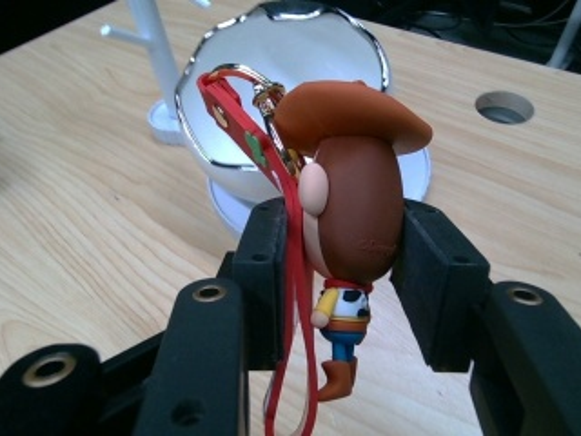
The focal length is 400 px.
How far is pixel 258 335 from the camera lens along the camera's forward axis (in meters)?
0.075

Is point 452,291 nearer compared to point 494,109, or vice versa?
point 452,291

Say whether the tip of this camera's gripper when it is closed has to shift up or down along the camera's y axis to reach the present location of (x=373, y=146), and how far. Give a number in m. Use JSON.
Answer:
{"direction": "up", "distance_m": 0.022}

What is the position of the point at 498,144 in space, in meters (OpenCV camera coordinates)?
(0.170, -0.060, 0.312)

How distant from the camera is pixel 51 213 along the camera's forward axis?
319 millimetres

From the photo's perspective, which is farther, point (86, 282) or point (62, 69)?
point (62, 69)

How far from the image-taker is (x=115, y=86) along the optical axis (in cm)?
42.9

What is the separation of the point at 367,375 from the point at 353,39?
20.0cm

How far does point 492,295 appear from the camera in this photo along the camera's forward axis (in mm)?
66

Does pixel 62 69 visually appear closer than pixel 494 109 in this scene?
No

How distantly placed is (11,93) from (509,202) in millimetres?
503

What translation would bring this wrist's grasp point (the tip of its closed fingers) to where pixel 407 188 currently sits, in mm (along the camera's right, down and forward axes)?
(68, -28, 163)

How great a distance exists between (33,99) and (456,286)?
19.26 inches

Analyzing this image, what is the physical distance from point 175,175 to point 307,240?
26.0 centimetres

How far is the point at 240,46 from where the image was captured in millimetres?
274

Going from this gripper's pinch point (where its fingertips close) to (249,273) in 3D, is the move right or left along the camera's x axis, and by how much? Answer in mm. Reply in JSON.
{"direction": "left", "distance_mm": 22}

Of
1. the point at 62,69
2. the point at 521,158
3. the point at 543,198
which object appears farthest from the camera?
the point at 62,69

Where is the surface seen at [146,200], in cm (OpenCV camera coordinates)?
(-11.2, -1.3, 31.5)

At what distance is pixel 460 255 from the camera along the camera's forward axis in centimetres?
7.0

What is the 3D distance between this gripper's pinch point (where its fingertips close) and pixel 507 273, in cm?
17.7

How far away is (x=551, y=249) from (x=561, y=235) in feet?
0.053

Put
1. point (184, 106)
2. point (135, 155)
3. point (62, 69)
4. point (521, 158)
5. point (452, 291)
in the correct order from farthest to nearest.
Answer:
point (62, 69) → point (135, 155) → point (521, 158) → point (184, 106) → point (452, 291)

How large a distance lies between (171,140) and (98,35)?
26.7 centimetres

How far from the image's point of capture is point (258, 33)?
0.269m

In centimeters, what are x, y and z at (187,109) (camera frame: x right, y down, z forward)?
(-6.4, -6.8, 25.0)

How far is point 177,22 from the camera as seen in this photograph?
516 millimetres

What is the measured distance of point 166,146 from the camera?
35.5 cm
